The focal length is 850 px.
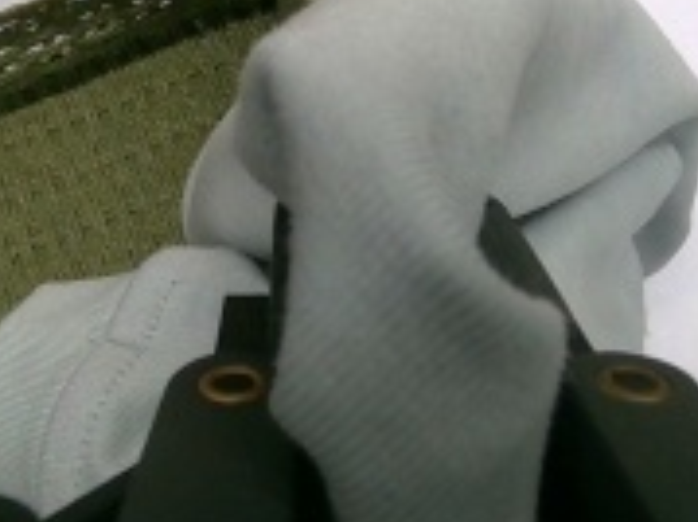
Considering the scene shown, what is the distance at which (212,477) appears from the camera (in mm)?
68

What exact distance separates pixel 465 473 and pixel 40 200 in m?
0.376

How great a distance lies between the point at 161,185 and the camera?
0.408 meters

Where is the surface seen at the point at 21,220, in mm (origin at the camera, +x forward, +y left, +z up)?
(405, 161, 20)

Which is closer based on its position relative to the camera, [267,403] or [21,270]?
[267,403]

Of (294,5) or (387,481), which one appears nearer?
(387,481)

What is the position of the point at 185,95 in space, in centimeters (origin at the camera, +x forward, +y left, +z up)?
(41.2, 8.2, 8.2)

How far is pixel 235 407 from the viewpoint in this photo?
0.077 meters

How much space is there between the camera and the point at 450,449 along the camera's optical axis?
69 mm

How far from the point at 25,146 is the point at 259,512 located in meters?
0.386

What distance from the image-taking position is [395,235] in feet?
0.222

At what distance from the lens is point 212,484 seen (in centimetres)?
6.7

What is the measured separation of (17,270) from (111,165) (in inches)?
2.68

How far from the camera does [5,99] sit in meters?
0.406

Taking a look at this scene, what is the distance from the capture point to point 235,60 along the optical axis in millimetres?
415

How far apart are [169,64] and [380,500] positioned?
37.5 centimetres

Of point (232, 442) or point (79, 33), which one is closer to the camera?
point (232, 442)
